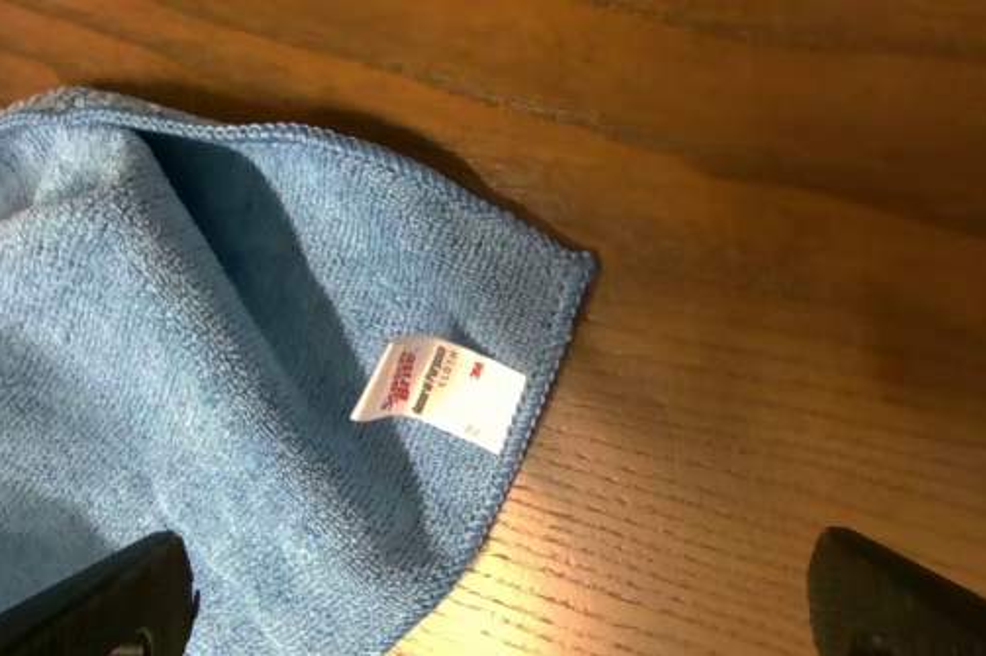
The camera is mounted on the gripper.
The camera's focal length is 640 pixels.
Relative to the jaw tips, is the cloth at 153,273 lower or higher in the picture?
Higher
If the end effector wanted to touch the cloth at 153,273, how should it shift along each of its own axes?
Left 76 mm / up 27 mm / forward 65 mm
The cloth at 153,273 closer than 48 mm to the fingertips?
No
